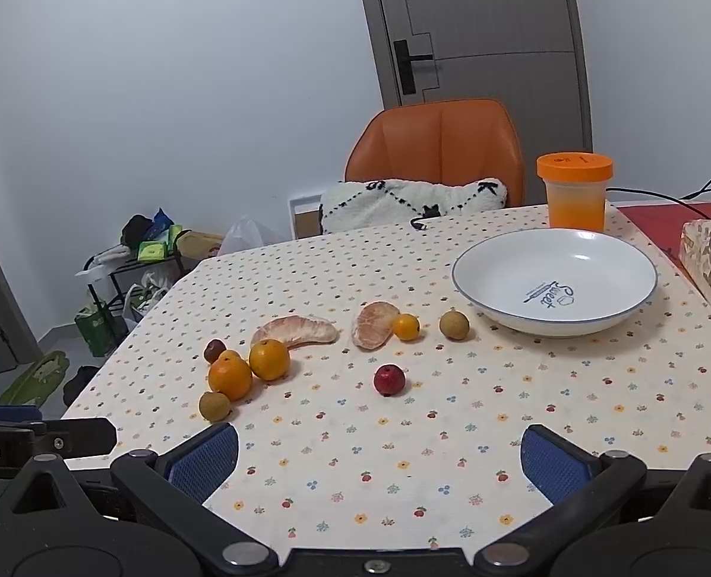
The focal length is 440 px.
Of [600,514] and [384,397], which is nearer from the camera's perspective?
[600,514]

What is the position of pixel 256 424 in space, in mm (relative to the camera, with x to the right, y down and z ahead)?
(-81, 109, 341)

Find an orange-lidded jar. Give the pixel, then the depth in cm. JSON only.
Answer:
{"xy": [575, 190], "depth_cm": 48.0}

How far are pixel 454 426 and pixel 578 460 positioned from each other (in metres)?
0.212

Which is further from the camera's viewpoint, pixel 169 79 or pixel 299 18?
pixel 169 79

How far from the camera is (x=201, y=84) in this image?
5.648 feet

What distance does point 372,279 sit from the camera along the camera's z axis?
0.536 m

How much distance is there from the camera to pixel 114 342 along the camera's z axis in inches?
81.95

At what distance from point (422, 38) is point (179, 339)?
1564mm

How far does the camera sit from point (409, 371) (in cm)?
36.4

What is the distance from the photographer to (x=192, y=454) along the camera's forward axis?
102 mm

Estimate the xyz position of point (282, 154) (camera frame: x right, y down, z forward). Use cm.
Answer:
(-31.6, -58.1, 184.4)

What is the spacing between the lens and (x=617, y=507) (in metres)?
0.064

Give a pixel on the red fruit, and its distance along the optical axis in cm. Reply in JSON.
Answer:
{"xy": [389, 380], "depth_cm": 33.6}

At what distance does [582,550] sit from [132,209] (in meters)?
2.315

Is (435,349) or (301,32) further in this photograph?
(301,32)

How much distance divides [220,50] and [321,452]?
1.855 metres

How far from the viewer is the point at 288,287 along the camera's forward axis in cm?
57.4

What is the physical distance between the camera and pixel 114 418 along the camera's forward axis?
384mm
